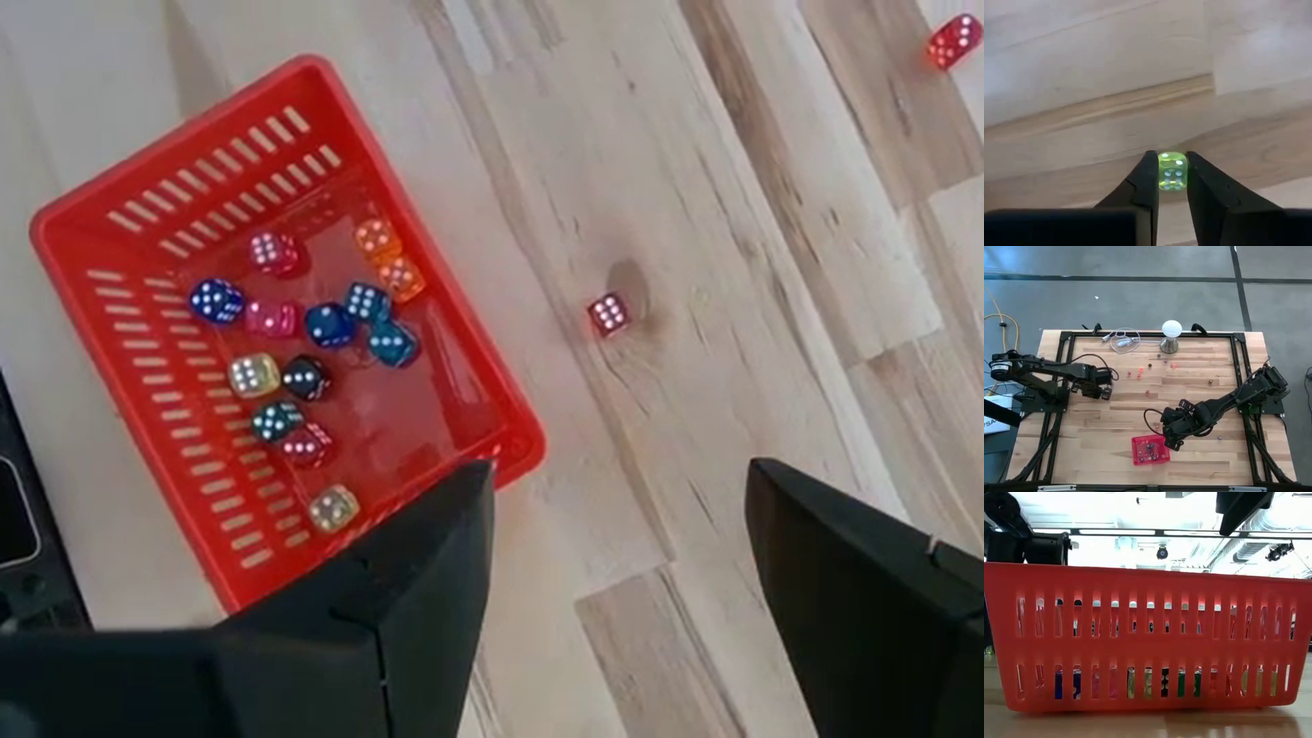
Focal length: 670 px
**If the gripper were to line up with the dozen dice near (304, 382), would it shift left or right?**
Left.

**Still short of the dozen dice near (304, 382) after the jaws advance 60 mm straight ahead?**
yes

